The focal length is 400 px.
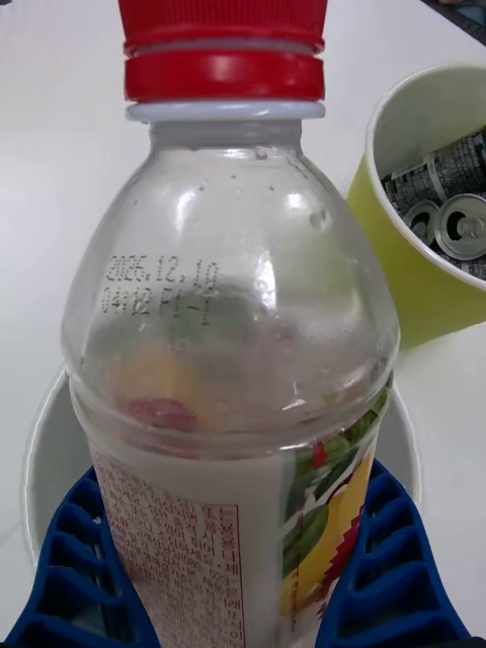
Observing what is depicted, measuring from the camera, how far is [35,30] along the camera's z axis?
58.6cm

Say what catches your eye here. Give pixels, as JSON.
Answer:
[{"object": "plastic bottle", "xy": [233, 334]}]

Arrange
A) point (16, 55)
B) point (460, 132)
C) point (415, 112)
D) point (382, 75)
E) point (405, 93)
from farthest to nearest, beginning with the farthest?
point (382, 75) → point (16, 55) → point (460, 132) → point (415, 112) → point (405, 93)

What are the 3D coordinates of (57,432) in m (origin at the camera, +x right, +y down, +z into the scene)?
(-0.099, 0.057, 0.213)

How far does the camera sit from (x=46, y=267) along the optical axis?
0.47m

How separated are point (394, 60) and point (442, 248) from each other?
0.49 m

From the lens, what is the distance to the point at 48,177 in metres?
0.51

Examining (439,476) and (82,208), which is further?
(82,208)

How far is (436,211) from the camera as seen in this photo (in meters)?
0.35

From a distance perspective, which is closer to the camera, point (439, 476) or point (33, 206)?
point (439, 476)

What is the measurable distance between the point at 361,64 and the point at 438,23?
18.1cm

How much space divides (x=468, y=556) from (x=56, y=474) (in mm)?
419

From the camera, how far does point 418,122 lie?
0.35 m

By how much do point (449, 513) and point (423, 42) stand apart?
0.72 metres

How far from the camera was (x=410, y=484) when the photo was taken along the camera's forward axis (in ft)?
0.69

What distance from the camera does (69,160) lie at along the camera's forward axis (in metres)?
0.52

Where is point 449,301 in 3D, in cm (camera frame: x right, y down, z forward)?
(15.1, -1.8, 28.9)

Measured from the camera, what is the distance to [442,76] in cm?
32.0
